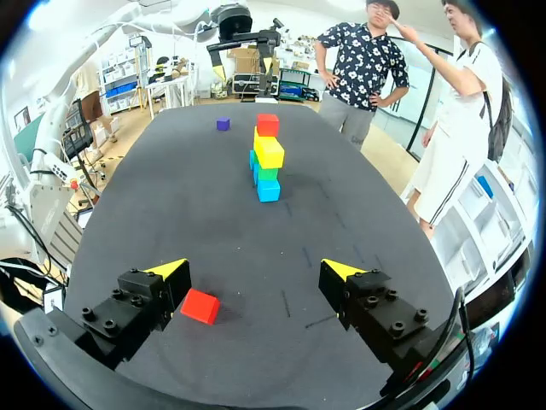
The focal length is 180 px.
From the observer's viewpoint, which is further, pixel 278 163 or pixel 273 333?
pixel 278 163

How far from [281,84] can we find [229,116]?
3.59 metres

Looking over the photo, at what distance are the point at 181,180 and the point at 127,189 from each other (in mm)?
124

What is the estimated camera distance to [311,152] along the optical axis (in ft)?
1.43

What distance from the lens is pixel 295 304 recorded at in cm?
18.4

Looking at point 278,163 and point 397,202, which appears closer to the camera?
point 278,163

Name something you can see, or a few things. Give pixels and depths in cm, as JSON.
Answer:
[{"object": "loose red cube", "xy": [200, 306], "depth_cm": 14.8}]

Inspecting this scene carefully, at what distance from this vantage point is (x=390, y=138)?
8.899 ft

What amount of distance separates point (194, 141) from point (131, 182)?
19.9 centimetres

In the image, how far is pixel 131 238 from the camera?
22.1 centimetres

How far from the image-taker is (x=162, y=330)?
0.203 ft

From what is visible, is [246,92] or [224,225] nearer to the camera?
[224,225]

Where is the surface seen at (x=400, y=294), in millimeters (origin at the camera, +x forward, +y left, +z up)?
(183, -209, -143)

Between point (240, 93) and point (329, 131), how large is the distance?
312.1 centimetres

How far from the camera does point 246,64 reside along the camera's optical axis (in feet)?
9.10

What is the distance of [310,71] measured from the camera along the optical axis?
3.34 meters

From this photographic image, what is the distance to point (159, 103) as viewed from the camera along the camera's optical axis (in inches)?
117.75

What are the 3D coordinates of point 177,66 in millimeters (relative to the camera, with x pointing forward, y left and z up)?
(1555, 1006, 1599)
